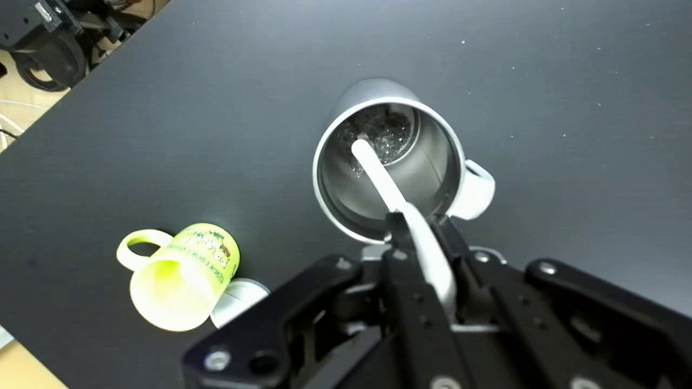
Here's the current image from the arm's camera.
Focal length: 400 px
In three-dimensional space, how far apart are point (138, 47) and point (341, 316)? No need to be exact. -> The distance from point (138, 47) to point (341, 316) is 43 cm.
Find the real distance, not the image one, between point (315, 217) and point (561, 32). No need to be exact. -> The distance from point (315, 217) to point (561, 32) is 33 cm.
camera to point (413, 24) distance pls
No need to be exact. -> The camera is separated from point (413, 24) by 41 cm.
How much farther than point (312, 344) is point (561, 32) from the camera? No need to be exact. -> The camera's distance to point (561, 32) is greater than its distance to point (312, 344) by 30 cm.
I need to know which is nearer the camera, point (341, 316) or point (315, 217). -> Of point (341, 316) and point (315, 217), the shallower in depth is point (341, 316).
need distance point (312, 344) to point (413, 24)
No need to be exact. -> The Euclidean distance from point (312, 344) to point (413, 24) measures 38 cm.
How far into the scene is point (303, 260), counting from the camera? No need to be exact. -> Point (303, 260) sits 50 cm from the camera.
